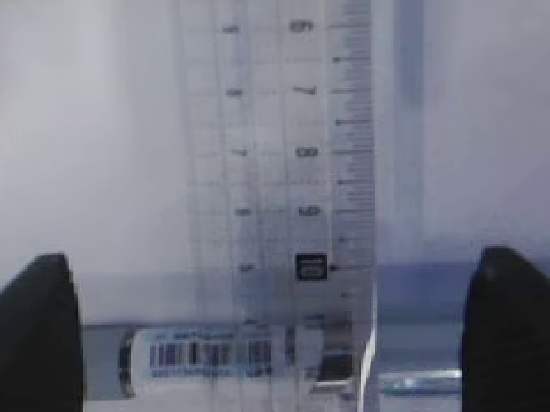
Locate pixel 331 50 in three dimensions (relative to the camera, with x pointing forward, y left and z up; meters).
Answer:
(0.130, -0.009, 0.024)

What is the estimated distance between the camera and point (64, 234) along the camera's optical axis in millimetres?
156

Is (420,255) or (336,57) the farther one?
(420,255)

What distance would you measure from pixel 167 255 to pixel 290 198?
0.029 metres

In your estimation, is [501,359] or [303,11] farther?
[303,11]

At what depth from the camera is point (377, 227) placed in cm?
15.1

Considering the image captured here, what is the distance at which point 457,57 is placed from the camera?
136 millimetres

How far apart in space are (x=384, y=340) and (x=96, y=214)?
5.5 centimetres

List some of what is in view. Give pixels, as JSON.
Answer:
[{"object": "clear ruler", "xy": [280, 110]}]

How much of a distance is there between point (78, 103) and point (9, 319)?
5.4cm

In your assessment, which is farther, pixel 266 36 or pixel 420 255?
pixel 420 255

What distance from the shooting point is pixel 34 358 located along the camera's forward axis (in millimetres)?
101

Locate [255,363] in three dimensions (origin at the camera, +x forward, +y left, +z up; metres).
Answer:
(0.153, 0.003, -0.027)

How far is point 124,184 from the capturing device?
15.1 centimetres

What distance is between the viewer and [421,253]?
0.499ft

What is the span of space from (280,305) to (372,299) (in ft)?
0.051

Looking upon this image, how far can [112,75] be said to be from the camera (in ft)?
0.466

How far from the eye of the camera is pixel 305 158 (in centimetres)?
13.7
